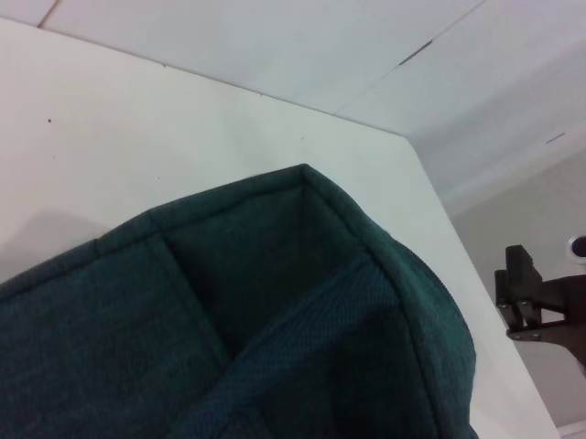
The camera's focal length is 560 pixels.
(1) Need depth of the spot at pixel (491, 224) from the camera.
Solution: Roughly 162.5 cm from the viewpoint.
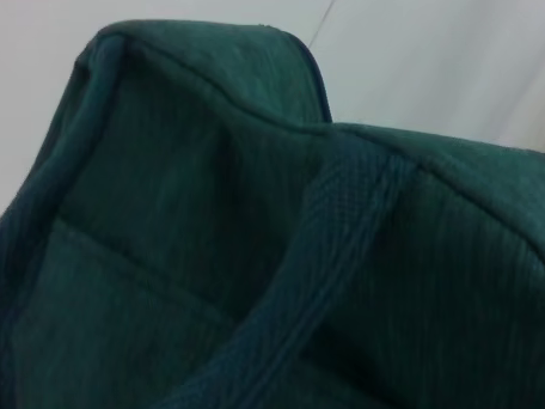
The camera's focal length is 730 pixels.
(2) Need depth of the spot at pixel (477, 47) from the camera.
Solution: Roughly 96.9 cm from the viewpoint.
